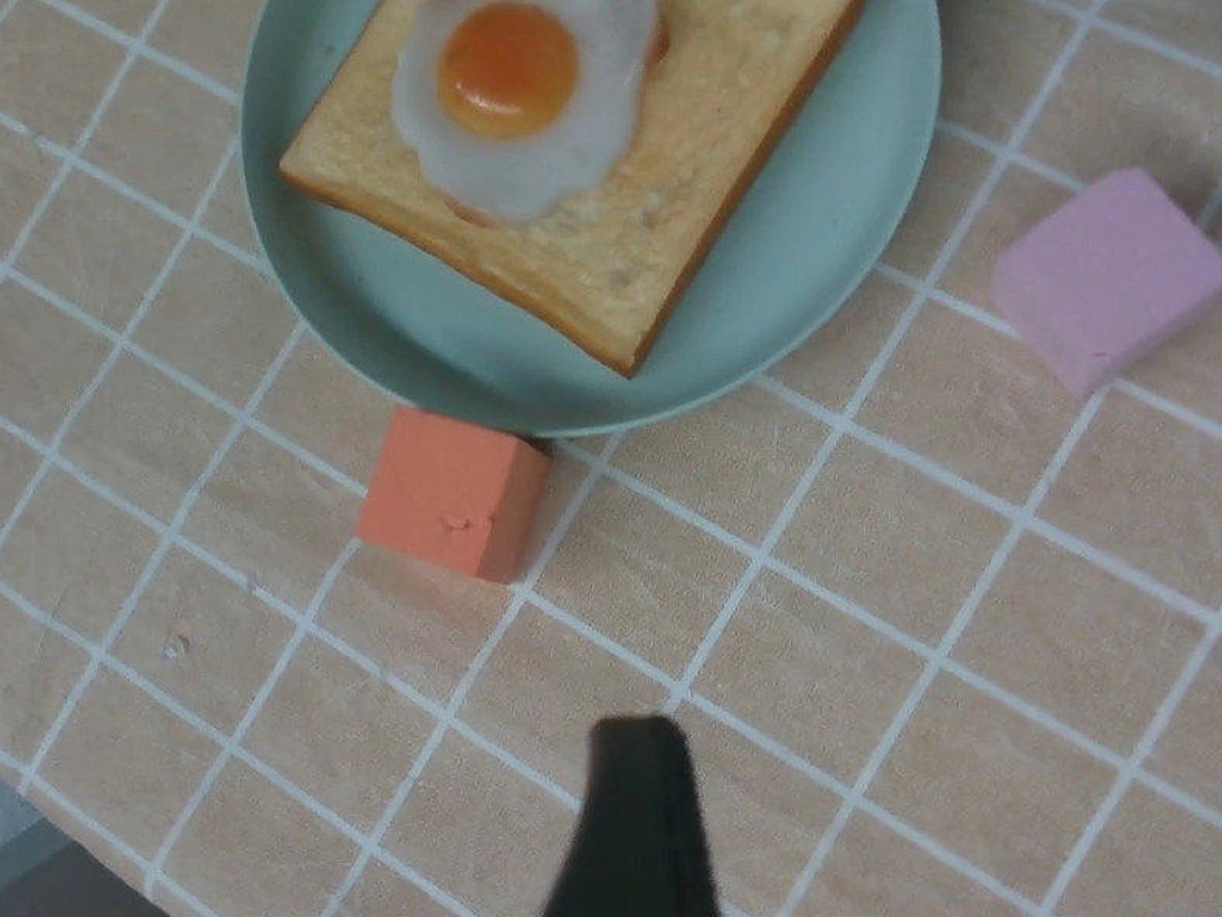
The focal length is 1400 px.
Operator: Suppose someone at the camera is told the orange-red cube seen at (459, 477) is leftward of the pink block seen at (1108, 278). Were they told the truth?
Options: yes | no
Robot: yes
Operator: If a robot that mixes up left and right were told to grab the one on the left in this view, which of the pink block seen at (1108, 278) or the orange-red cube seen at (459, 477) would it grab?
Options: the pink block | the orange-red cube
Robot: the pink block
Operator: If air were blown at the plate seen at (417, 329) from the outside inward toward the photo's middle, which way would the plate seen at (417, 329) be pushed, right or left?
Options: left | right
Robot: right
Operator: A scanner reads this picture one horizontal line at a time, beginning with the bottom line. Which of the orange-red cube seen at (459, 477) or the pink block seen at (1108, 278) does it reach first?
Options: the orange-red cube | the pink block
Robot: the orange-red cube
